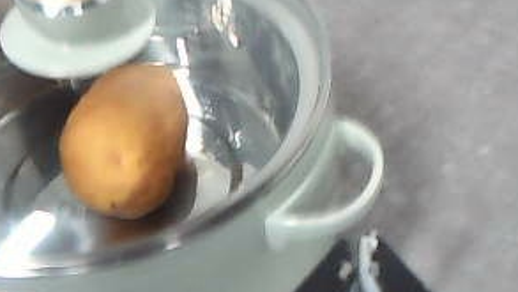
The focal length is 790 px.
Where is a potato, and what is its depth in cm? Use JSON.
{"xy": [124, 130], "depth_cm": 41.6}
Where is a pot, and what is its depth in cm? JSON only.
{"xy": [11, 289], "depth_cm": 32.0}
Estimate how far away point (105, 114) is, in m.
0.419
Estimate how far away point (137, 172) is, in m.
0.412
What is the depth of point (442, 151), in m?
0.548
